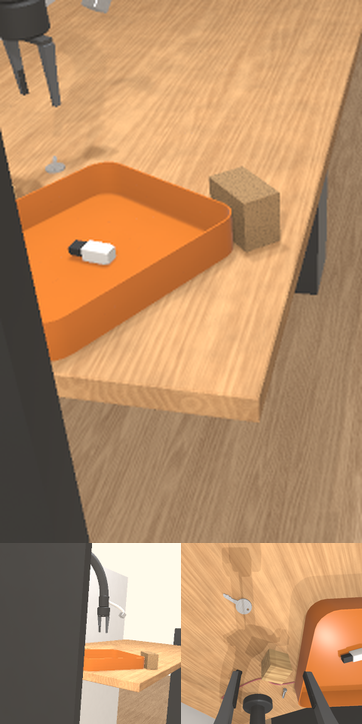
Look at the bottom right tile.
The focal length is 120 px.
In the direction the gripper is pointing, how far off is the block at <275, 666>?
6.7cm
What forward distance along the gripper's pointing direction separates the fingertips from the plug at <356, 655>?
9.8cm
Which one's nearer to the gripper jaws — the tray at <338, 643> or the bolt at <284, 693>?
The tray
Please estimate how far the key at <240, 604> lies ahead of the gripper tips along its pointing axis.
11.2cm
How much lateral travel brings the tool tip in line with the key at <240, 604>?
Left by 4.6cm
